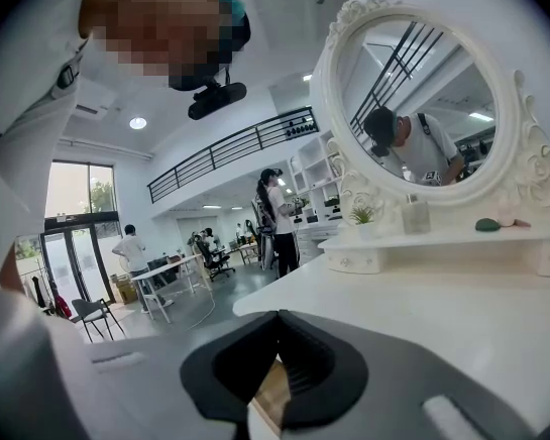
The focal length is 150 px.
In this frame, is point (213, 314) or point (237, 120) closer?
point (213, 314)

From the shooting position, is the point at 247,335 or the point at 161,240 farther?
the point at 161,240

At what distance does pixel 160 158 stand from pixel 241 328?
642.3 cm

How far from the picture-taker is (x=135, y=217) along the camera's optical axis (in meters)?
4.002

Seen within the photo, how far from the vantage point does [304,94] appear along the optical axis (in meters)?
3.819

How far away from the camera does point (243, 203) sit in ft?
17.399

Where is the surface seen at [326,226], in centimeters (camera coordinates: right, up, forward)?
(59.6, -7.1, 171.2)

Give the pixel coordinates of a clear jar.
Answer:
(415, 216)

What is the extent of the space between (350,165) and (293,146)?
11.601 ft

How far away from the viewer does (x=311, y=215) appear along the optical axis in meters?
2.438

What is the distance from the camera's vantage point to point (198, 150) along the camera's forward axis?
421.4 cm

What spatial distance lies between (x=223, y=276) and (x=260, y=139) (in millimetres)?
3620

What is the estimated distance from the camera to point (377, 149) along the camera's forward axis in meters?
0.384

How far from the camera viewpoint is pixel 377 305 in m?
0.236

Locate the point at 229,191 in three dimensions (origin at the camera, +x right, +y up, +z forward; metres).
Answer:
(-1.438, 0.926, 4.740)

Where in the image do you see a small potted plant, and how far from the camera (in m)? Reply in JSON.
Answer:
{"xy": [362, 216], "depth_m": 0.358}

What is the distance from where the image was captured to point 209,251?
3212mm

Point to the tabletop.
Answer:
[460, 324]

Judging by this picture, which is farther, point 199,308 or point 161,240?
point 161,240

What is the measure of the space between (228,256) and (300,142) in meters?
3.240
